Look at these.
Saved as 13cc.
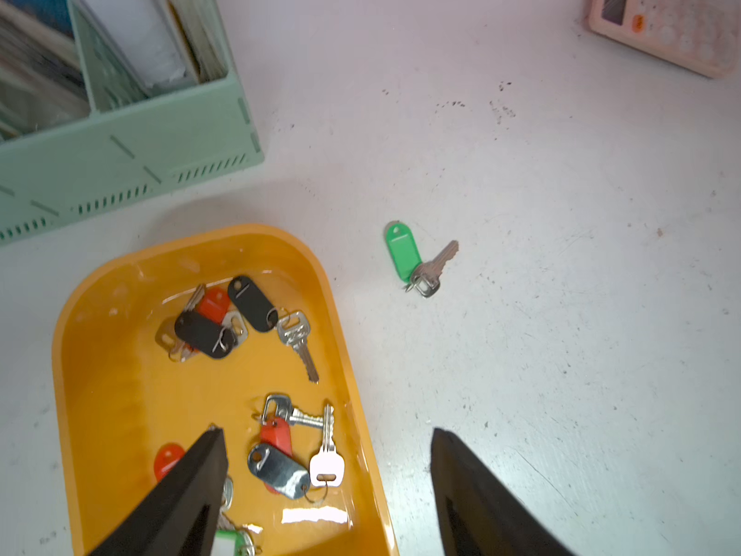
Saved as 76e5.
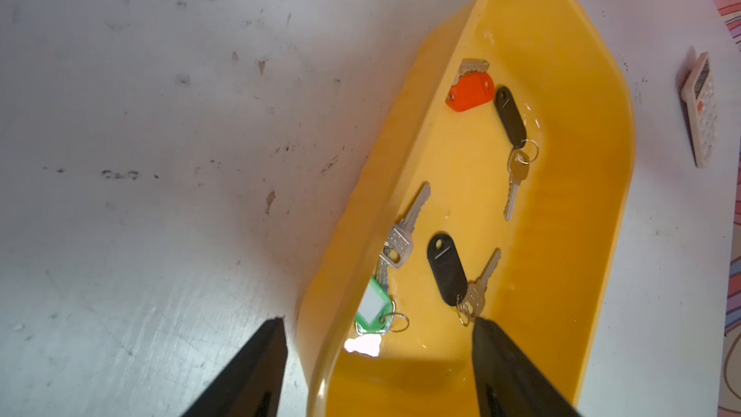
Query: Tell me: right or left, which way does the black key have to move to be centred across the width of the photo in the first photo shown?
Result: Right.
